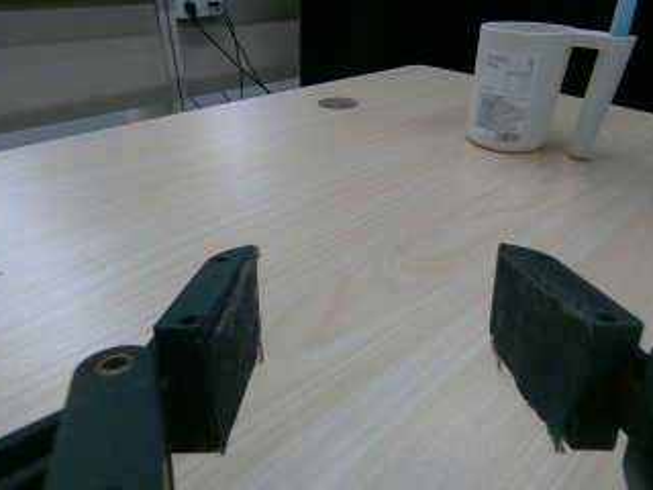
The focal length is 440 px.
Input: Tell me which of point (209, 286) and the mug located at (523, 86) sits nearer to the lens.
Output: Between point (209, 286) and the mug located at (523, 86), the lens is nearest to point (209, 286).
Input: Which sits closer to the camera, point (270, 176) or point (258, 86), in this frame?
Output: Of point (258, 86) and point (270, 176), the one nearer the lens is point (270, 176).
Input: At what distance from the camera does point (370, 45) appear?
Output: The camera sees point (370, 45) at a depth of 1.371m.
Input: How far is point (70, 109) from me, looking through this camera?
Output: Seen from the camera, point (70, 109) lies at a depth of 1.412m.
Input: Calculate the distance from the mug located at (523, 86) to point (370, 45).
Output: The distance separating the mug located at (523, 86) and point (370, 45) is roughly 1.134m.
